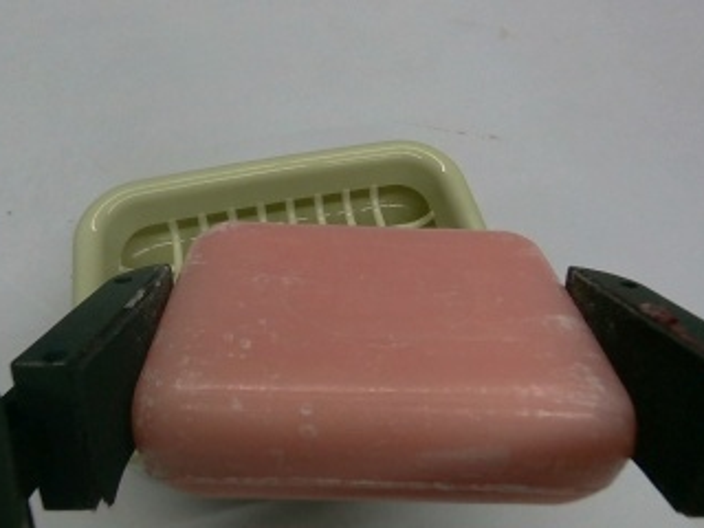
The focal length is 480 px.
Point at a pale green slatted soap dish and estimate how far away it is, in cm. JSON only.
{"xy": [280, 199], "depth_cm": 16.0}
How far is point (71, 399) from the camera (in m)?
0.063
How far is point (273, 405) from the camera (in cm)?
6.7
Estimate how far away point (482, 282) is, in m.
0.087
